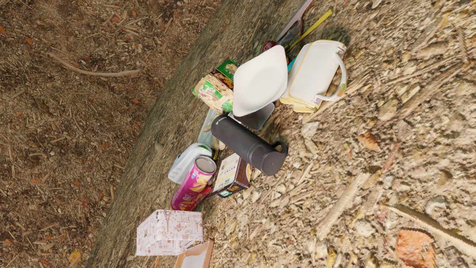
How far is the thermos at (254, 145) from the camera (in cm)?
83.1
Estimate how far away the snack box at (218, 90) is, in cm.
94.4
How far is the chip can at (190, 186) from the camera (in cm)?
104.7
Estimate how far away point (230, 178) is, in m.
0.862
